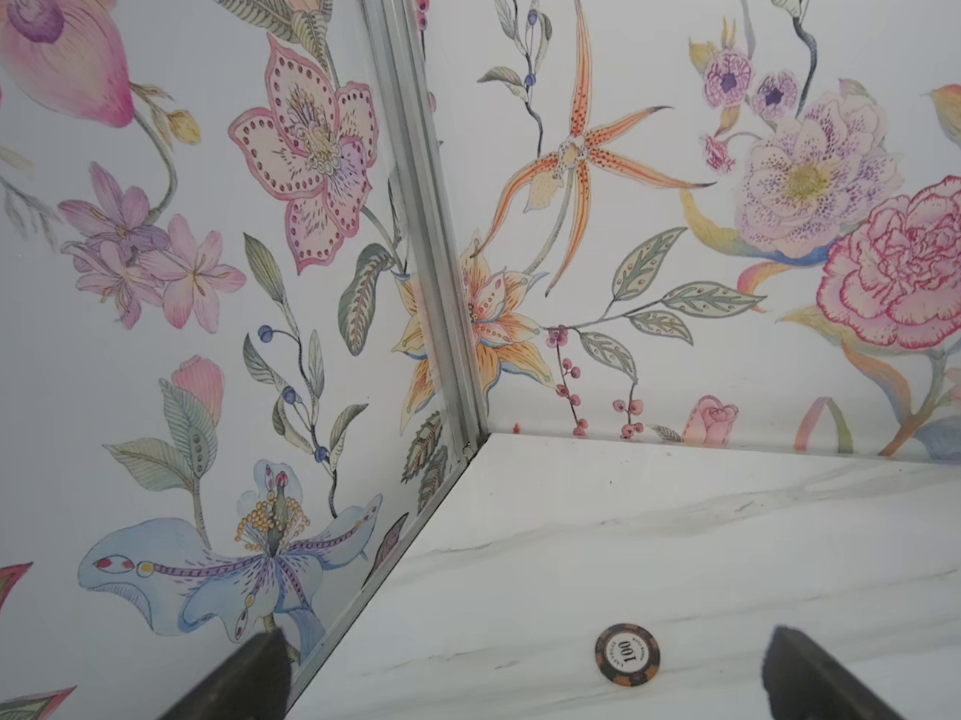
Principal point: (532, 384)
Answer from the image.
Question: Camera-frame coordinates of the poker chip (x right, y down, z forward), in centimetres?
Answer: (6.3, 16.1, 31.9)

